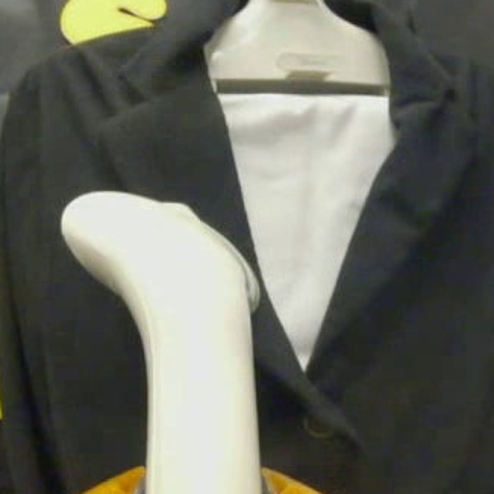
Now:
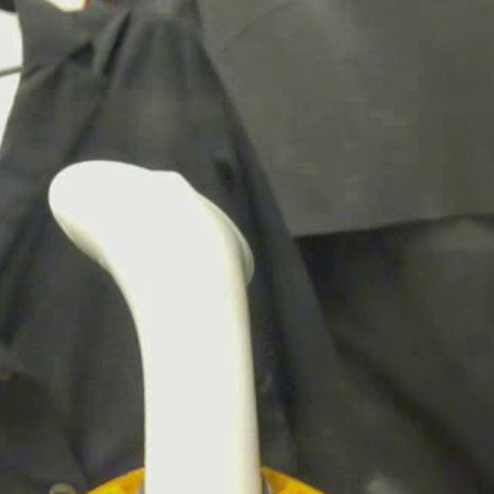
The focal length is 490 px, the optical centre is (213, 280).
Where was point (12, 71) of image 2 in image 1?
[377, 91]
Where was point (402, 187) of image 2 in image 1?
out of view
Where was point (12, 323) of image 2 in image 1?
[349, 377]
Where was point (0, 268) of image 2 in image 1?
[356, 315]
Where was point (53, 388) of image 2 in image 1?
[367, 454]
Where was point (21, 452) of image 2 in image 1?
out of view
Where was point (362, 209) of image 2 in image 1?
out of view
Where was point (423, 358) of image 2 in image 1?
out of view
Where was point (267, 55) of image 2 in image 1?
out of view
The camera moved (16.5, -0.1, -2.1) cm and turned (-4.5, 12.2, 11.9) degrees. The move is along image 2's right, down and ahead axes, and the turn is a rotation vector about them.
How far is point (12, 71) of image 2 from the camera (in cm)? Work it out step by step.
Same point in image 1: (377, 91)
Lens distortion: too large to triangulate
Depth ≈ 32.2 cm
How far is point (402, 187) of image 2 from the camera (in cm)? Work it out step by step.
Same point in image 1: out of view, so can't triangulate
Depth ≈ 54.4 cm
